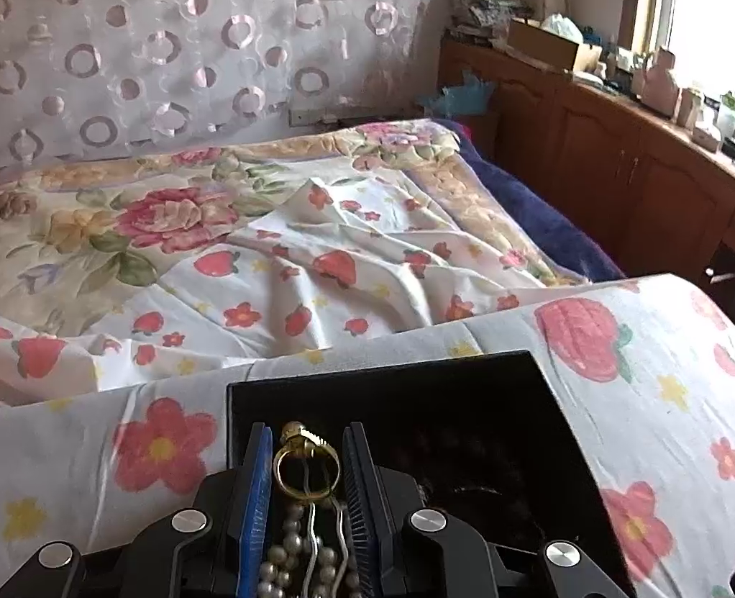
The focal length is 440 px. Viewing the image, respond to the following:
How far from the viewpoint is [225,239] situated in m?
0.786

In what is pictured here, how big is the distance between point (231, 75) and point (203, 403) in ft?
5.811

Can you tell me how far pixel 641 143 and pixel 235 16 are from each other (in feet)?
5.047

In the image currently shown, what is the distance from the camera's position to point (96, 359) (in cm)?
44.4

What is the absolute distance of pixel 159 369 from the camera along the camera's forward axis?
517 millimetres

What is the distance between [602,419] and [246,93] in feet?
6.076

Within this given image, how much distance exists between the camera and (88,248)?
73.0 centimetres

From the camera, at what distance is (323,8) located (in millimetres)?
1564

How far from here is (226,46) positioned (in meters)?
1.523

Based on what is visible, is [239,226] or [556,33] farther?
[556,33]

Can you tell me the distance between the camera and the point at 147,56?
1.397 meters

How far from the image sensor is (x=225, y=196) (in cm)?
92.2

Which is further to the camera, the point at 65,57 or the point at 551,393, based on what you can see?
the point at 65,57

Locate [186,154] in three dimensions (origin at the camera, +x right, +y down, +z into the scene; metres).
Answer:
(-0.478, -0.401, 1.086)

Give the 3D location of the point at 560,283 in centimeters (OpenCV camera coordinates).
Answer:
(36.8, -3.4, 78.7)

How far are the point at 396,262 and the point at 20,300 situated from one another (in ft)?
2.172

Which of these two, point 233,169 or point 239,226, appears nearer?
point 239,226
